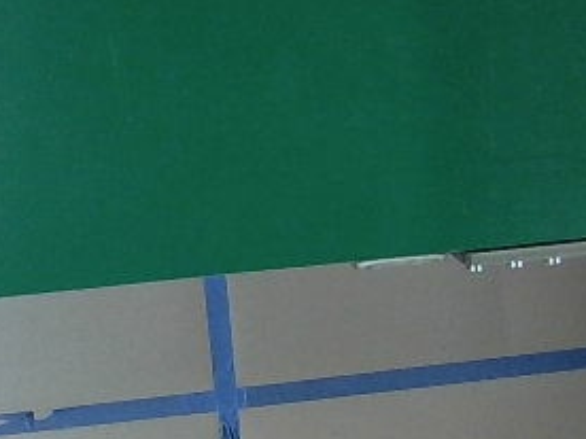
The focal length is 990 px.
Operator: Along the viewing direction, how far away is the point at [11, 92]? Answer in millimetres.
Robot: approx. 338 millimeters
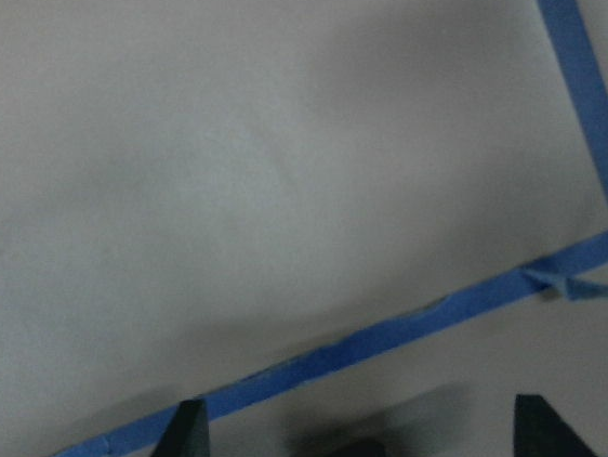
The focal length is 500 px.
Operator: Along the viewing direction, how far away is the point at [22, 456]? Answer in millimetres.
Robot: approx. 171 millimeters
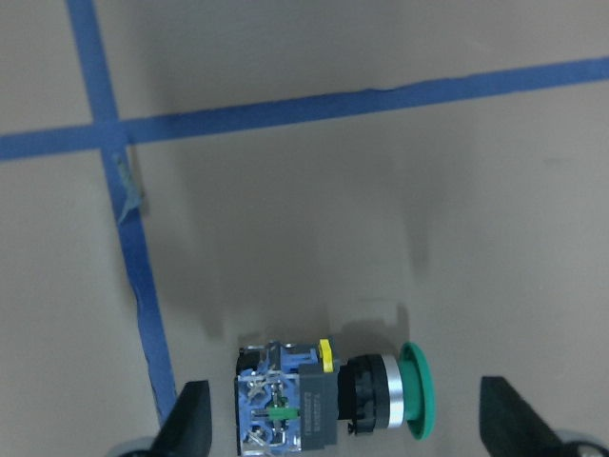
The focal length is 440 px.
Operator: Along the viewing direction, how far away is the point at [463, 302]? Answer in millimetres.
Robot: approx. 205 millimeters
